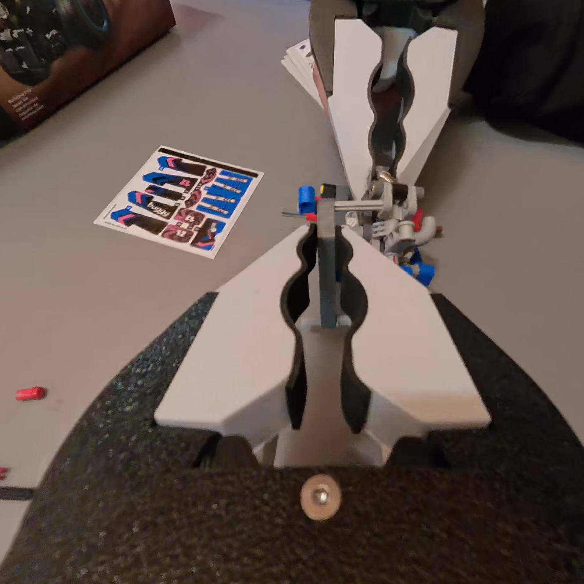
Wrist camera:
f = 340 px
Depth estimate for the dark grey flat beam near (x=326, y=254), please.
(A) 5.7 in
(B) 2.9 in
(A) 5.7 in
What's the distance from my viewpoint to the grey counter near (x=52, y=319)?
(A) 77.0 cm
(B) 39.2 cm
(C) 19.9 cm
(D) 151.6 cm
(C) 19.9 cm
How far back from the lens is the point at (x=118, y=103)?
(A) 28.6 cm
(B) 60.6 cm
(A) 28.6 cm
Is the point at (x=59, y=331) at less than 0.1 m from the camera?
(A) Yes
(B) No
(B) No
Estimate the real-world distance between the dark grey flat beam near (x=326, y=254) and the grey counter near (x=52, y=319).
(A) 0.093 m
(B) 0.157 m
(B) 0.157 m
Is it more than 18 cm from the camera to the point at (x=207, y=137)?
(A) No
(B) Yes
(B) Yes
